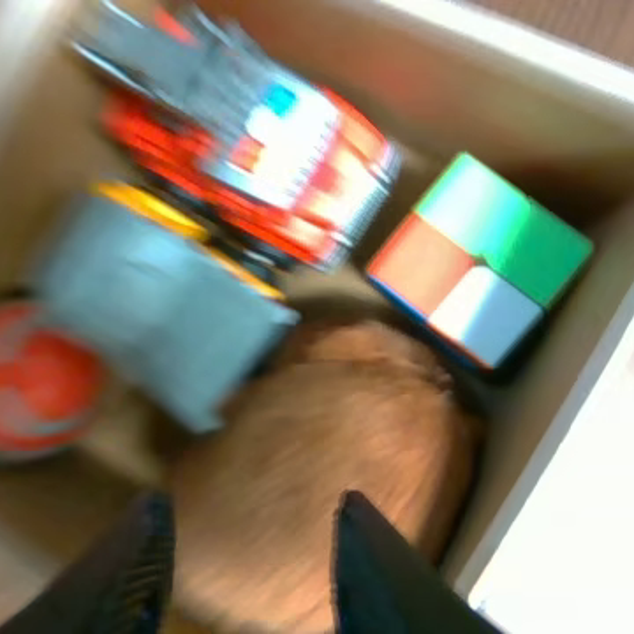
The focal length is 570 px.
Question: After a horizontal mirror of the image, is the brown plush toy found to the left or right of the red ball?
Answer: Left

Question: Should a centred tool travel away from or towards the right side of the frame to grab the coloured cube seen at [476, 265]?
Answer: Towards

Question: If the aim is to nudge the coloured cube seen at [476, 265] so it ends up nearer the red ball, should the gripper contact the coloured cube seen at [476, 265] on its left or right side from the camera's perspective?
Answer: Right

